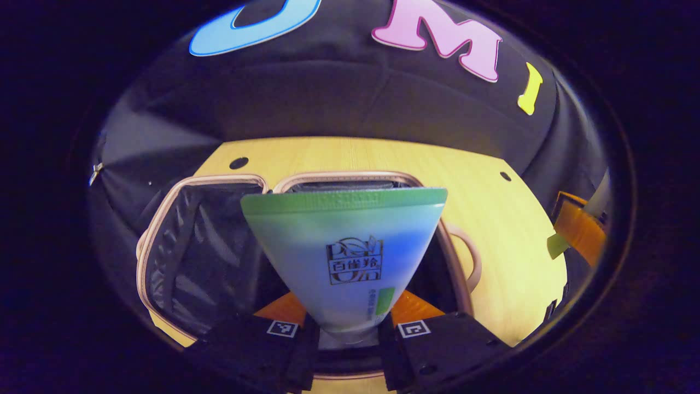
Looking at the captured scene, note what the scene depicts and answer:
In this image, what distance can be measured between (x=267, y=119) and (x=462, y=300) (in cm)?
53.7

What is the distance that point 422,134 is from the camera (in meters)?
0.451

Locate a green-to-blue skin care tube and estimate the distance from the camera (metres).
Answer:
(345, 245), 0.052 metres

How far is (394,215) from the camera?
50 mm

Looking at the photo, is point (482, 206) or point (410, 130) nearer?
point (482, 206)

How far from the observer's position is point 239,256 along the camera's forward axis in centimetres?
18.3

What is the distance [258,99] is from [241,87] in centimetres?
6.4

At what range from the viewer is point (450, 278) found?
0.149 m

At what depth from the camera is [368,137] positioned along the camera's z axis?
1.541 feet

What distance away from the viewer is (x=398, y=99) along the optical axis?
1.129 ft

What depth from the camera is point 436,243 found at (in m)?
0.194

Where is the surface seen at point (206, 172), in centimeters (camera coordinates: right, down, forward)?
(-37.2, -8.4, 34.1)

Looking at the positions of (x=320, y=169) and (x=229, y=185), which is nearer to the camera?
(x=229, y=185)

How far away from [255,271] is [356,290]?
0.165 metres

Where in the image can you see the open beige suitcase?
(164, 241)

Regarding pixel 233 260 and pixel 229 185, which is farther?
pixel 229 185

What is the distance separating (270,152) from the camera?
1.342 feet

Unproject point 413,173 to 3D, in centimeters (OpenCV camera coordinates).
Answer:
(14.5, -7.0, 37.3)

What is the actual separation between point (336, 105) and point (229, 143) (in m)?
0.360
